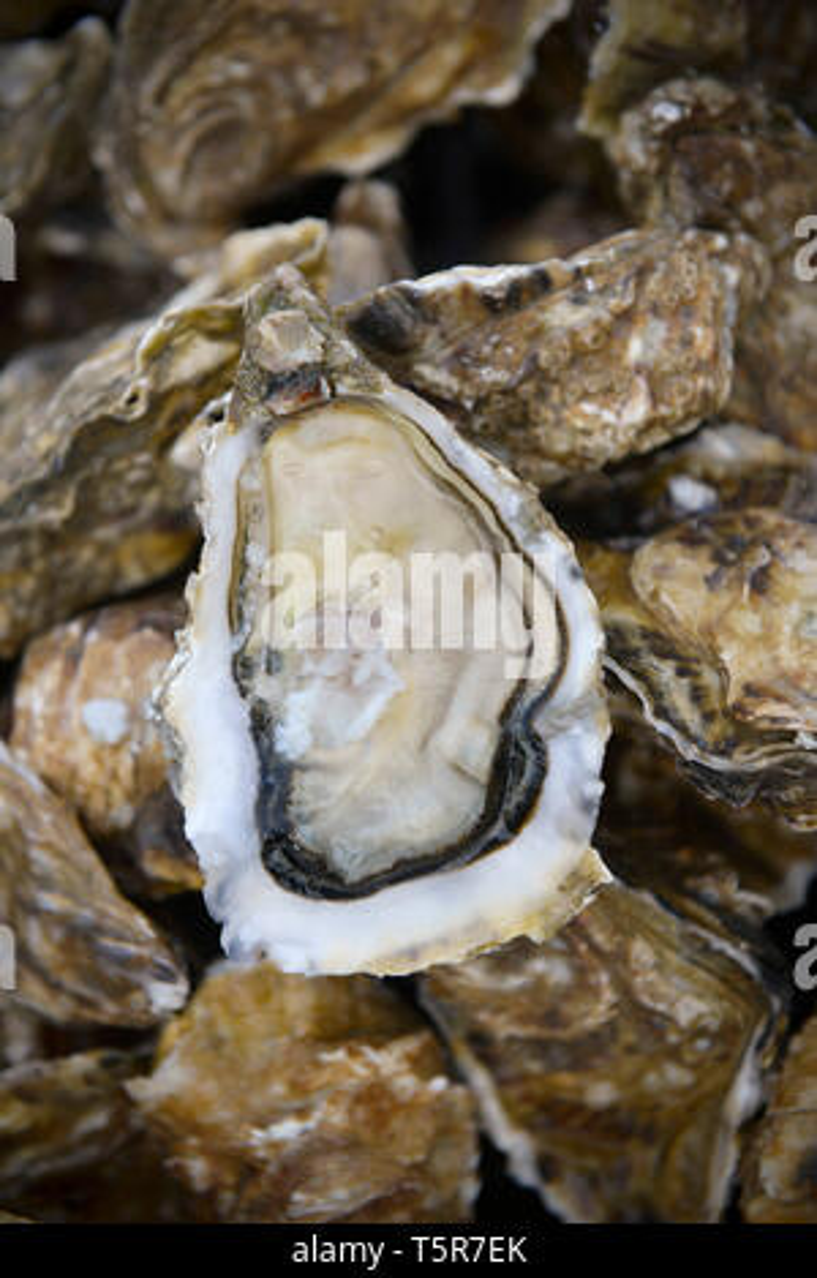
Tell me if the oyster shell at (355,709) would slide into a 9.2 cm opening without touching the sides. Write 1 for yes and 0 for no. 1
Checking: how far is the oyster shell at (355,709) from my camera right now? About 26.3 cm
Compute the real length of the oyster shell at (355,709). About 10.0 cm
